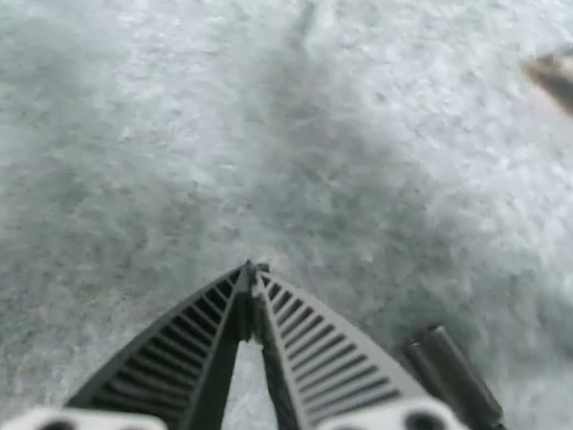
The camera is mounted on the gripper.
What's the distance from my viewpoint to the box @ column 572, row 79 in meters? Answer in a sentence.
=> The box @ column 572, row 79 lies at roughly 0.220m from the camera.
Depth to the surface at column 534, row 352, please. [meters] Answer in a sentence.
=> The range from the camera to the surface at column 534, row 352 is 0.176m.
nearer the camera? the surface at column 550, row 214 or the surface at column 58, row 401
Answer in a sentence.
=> Checking the surface at column 550, row 214 against the surface at column 58, row 401, the one with less depth is the surface at column 58, row 401.
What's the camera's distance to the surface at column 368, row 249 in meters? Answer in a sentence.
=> The distance from the camera to the surface at column 368, row 249 is 0.183m.
